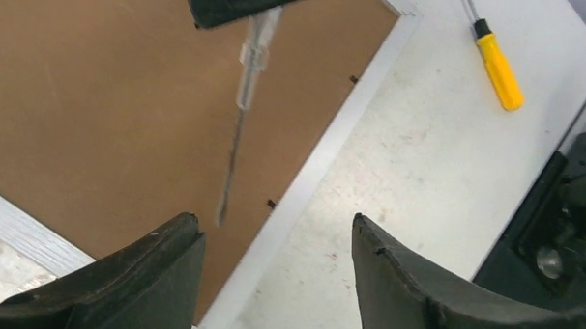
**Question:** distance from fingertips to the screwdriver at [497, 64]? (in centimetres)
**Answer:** 37.4

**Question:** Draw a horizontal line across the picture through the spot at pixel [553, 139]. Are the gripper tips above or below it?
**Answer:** below

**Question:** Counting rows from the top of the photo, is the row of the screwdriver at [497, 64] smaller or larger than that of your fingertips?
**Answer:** smaller

